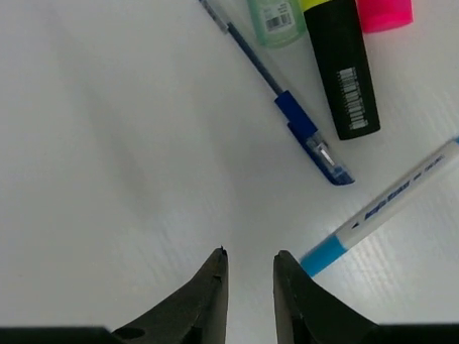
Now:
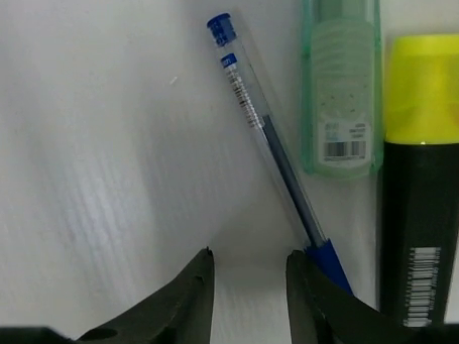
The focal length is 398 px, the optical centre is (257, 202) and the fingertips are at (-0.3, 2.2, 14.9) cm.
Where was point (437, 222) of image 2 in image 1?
[347, 50]
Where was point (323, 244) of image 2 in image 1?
[283, 93]
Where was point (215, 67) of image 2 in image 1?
[195, 3]
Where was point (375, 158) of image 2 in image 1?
[300, 23]
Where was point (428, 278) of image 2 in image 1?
[354, 90]
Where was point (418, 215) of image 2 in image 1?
[334, 49]
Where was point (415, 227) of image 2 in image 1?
[334, 56]
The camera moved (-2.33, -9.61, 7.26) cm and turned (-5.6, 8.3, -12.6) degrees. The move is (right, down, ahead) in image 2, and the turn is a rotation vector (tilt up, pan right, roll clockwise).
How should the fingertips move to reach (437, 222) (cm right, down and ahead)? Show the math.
In image 1: (347, 50)
Lens distortion: small
With the camera's turn undone = (347, 50) rotated by (5.6, -8.3, 12.6) degrees = (326, 27)
Parallax in y = 27 − 222 = -195 px
Pixels from centre = 27 − 202 = -175 px
Depth = (focal length × move down − pixels from centre × move ahead) ÷ parallax = (398 × (-9.61) − (-175) × 7.26) ÷ (-195) = (-3824.78 − (-1270.5)) ÷ (-195) = -2554.28 ÷ (-195) = 13.1 cm
Right of the camera = (x − centre x) × depth ÷ focal length = (437 − 257) × 13.1 ÷ 398 = 5.9 cm
Down from the camera = (y − centre y) × depth ÷ focal length = (222 − 202) × 13.1 ÷ 398 = 0.7 cm
From the fingertips = (right, down, depth) − fingertips = (5.9, 0.7, 13.1) − (-0.3, 2.2, 14.9) = (6.2, -1.5, -1.8) cm
Between the fingers? no
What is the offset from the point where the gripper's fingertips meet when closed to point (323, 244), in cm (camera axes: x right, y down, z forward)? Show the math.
In image 1: (283, 93)
Lens distortion: small
With the camera's turn undone = (283, 93) rotated by (5.6, -8.3, 12.6) degrees = (254, 53)
Parallax in y = 53 − 244 = -191 px
Pixels from centre = 53 − 202 = -149 px
Depth = (focal length × move down − pixels from centre × move ahead) ÷ parallax = (398 × (-9.61) − (-149) × 7.26) ÷ (-191) = (-3824.78 − (-1081.74)) ÷ (-191) = -2743.04 ÷ (-191) = 14.4 cm
Right of the camera = (x − centre x) × depth ÷ focal length = (323 − 257) × 14.4 ÷ 398 = 2.4 cm
Down from the camera = (y − centre y) × depth ÷ focal length = (244 − 202) × 14.4 ÷ 398 = 1.5 cm
From the fingertips = (right, down, depth) − fingertips = (2.4, 1.5, 14.4) − (-0.3, 2.2, 14.9) = (2.7, -0.7, -0.5) cm
Between the fingers? maybe
